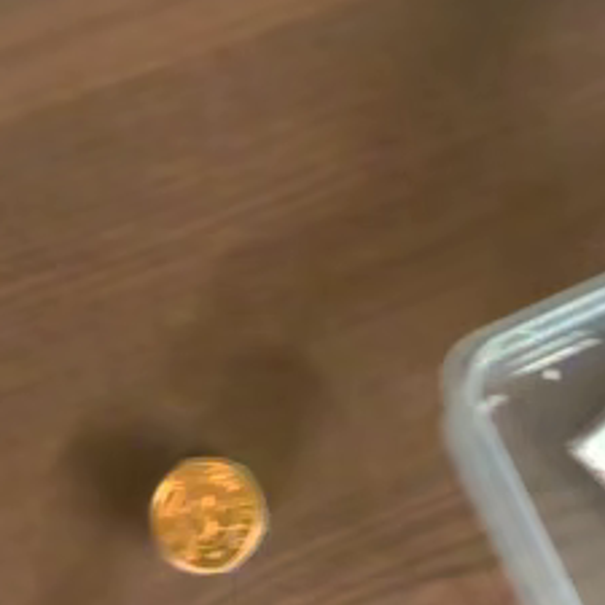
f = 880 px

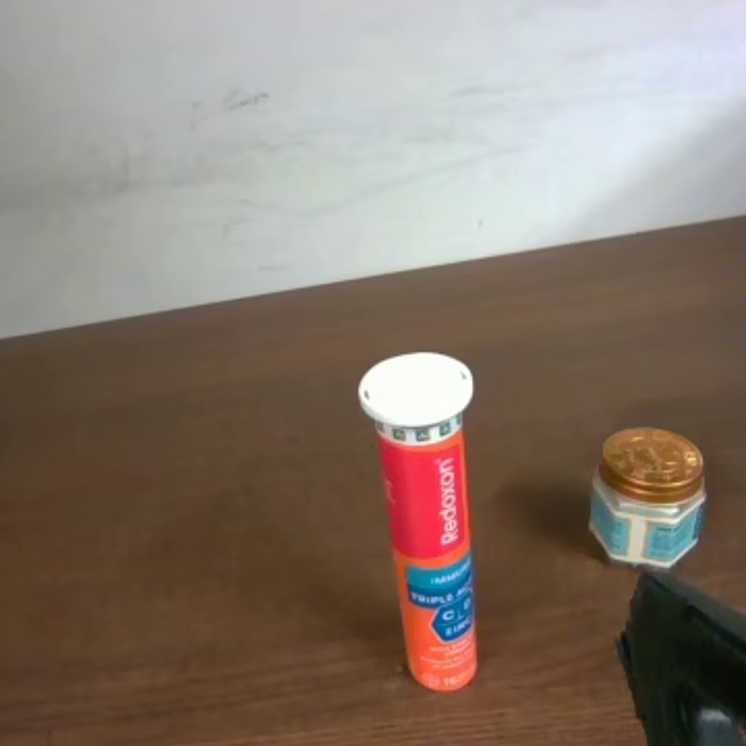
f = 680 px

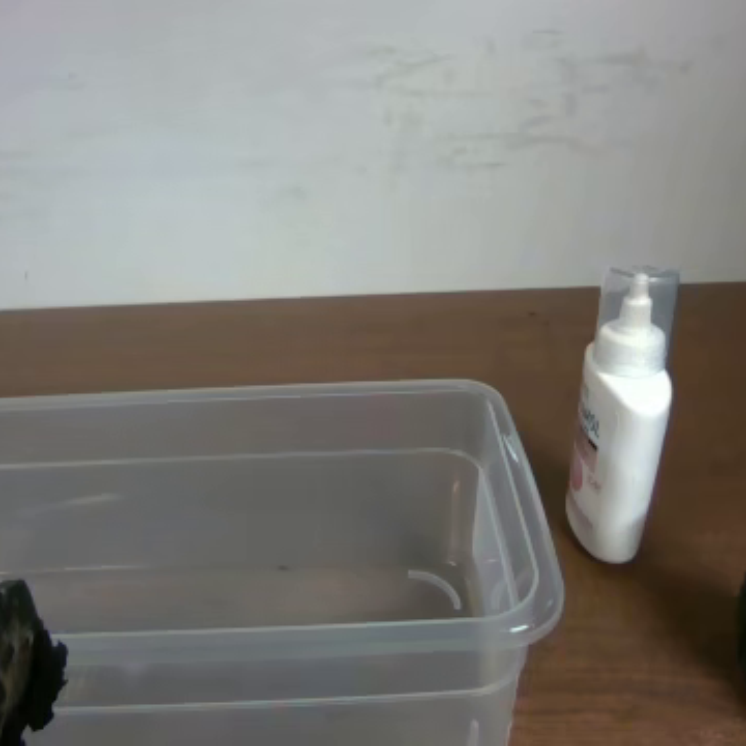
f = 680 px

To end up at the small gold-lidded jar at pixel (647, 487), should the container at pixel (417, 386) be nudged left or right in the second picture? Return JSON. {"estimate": "right"}
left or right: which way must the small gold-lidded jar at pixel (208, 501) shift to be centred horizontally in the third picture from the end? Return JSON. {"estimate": "right"}
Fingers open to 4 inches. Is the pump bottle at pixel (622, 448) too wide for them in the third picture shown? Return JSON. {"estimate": false}
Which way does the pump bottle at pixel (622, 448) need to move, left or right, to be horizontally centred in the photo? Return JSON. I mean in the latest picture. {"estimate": "left"}
